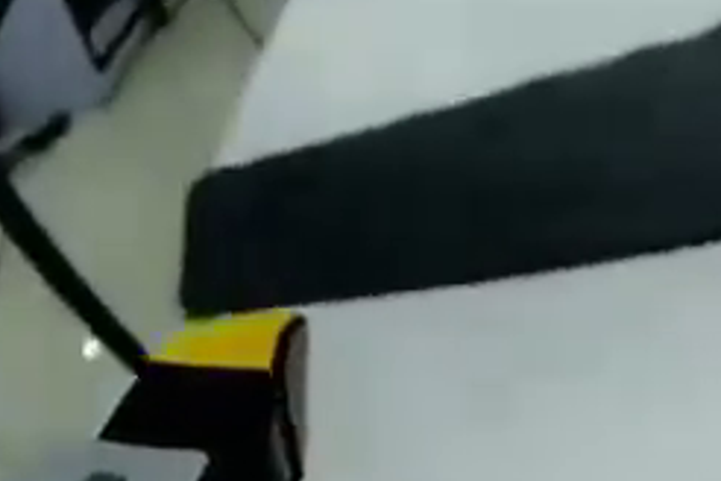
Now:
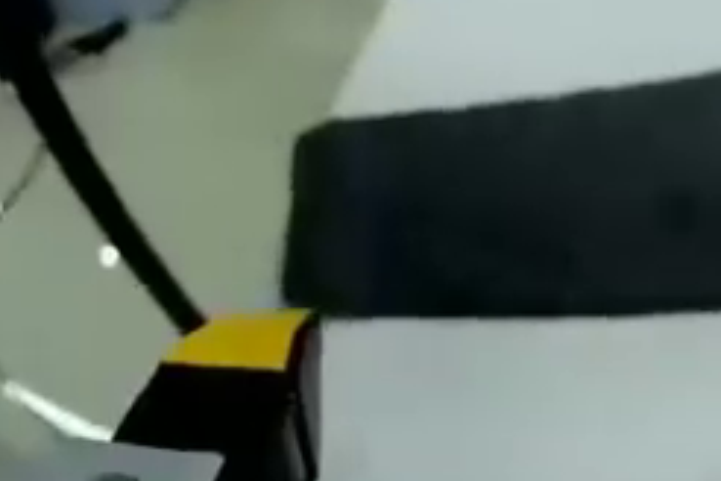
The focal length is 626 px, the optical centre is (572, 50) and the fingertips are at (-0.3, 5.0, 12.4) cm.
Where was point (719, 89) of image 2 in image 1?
[528, 98]
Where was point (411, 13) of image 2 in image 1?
[280, 68]
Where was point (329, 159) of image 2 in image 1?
[216, 198]
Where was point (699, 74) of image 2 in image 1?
[511, 87]
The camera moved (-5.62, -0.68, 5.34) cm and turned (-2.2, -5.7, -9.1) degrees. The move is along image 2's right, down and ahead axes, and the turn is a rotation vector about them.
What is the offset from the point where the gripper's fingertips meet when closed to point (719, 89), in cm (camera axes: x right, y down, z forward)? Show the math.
In image 1: (528, 98)
Lens distortion: small
With the camera's turn undone = (528, 98) rotated by (2.2, 5.7, 9.1) degrees = (585, 71)
Disparity in x = 585 - 719 = -134 px
Pixels from centre = 585 - 572 = 13 px
Depth = (focal length · move right - pixels from centre · move ahead) / disparity = (626 · (-5.62) - 13 · 5.34) / (-134) = (-3518.12 - 69.42) / (-134) = -3587.54 / (-134) = 26.8 cm
Right of the camera = (x - centre x) · depth / focal length = (719 - 572) · 26.8 / 626 = 6.3 cm
Down from the camera = (y - centre y) · depth / focal length = (89 - 50) · 26.8 / 626 = 1.7 cm
From the fingertips = (right, down, depth) - fingertips = (6.3, 1.7, 26.8) - (-0.3, 5.0, 12.4) = (6.6, -3.3, 14.4) cm
Is that point where the fingertips would close? no
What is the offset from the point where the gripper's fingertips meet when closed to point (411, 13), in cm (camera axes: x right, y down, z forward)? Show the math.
In image 1: (280, 68)
Lens distortion: too large to triangulate
Depth by eye ≈ 31.1 cm
Right of the camera ≈ -8.2 cm
Down from the camera ≈ -1.9 cm
From the fingertips = (right, down, depth) - fingertips = (-8.2, -1.9, 31.1) - (-0.3, 5.0, 12.4) = (-7.9, -6.9, 18.7) cm
Is that point where the fingertips would close? no
